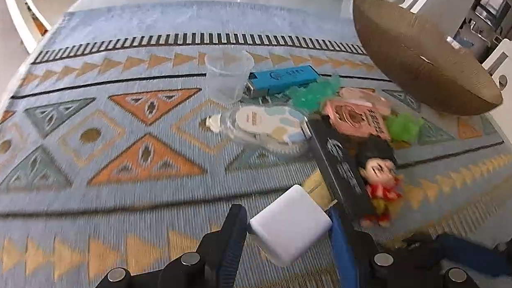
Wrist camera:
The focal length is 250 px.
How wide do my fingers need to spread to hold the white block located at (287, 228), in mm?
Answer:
Around 31mm.
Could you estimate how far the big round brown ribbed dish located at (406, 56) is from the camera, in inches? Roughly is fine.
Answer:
Around 9in.
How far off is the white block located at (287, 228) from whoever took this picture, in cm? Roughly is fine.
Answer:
Around 10cm.
